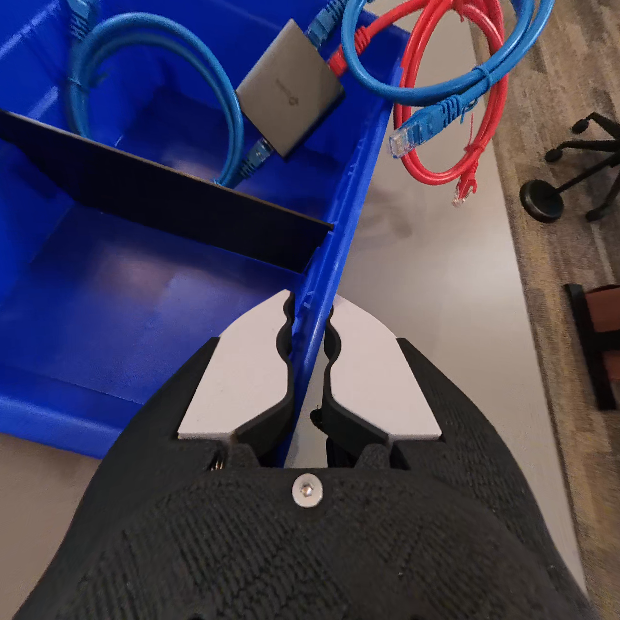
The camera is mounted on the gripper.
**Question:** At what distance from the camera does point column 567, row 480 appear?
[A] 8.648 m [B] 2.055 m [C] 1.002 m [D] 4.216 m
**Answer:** C

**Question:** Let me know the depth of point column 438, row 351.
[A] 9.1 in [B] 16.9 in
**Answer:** A

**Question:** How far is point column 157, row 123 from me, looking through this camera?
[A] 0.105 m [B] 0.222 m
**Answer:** B

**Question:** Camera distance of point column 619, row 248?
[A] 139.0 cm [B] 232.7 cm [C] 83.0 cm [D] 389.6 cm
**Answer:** A

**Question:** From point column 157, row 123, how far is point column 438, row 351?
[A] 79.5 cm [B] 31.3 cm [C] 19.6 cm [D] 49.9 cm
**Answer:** B

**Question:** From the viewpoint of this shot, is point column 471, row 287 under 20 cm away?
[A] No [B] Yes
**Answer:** A

